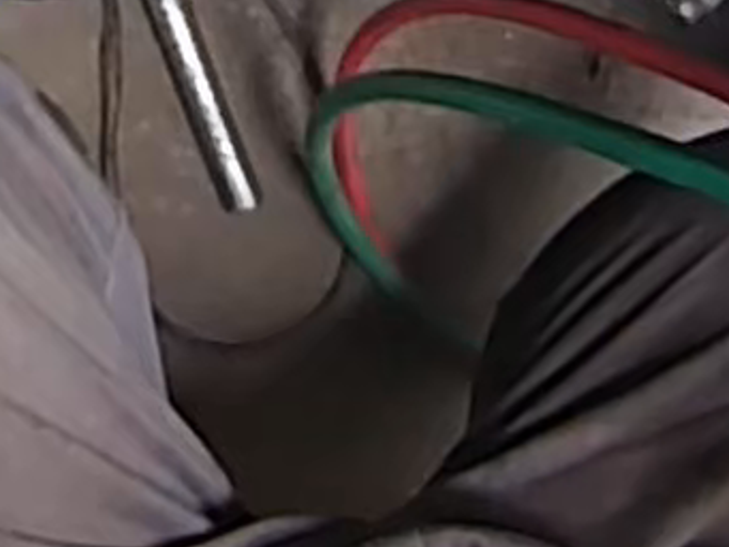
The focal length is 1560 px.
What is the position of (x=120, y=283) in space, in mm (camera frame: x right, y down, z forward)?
(-88, 3, 579)

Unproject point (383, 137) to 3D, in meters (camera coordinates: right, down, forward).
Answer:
(0.012, -0.082, 0.946)

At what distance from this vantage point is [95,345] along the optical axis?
521mm

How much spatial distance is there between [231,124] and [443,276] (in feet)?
0.50

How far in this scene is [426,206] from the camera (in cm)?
94.3

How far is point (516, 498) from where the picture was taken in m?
0.61

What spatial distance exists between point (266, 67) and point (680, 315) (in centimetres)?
38.7

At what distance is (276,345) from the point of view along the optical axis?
95.0 centimetres

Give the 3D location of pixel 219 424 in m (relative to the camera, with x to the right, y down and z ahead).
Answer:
(-0.086, 0.090, 0.957)

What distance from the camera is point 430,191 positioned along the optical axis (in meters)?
0.94

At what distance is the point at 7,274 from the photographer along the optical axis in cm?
48.3

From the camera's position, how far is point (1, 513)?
0.48m

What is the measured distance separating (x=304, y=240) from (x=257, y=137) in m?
0.07

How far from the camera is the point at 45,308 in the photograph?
49.8 centimetres

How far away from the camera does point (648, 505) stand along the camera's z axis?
0.59 meters
